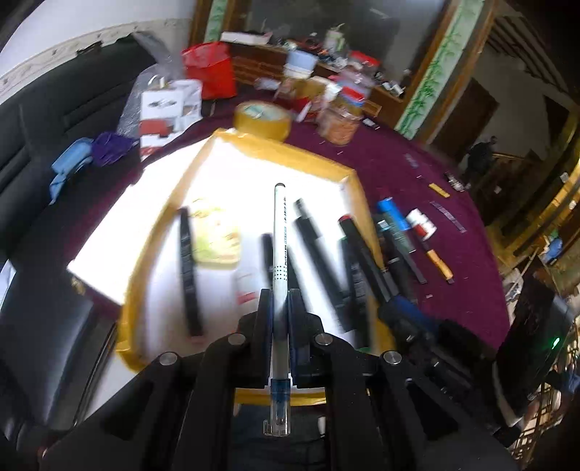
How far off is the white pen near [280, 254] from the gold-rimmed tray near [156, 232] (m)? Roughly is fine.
The distance of the gold-rimmed tray near [156, 232] from the white pen near [280, 254] is about 0.12 meters.
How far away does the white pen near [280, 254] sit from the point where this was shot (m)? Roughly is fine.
In camera coordinates, the white pen near [280, 254] has a depth of 0.13 meters.
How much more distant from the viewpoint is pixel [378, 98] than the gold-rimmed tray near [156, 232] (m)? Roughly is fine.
Along the optical axis, pixel [378, 98] lies beyond the gold-rimmed tray near [156, 232] by 0.86 meters.
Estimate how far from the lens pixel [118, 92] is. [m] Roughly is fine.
The camera depth at pixel [118, 92] is 0.69 meters.
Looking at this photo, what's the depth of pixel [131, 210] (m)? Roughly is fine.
In this image, the depth of pixel [131, 210] is roughly 0.22 meters.
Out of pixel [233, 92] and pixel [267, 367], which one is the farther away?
For pixel [233, 92] versus pixel [267, 367], the deeper object is pixel [233, 92].
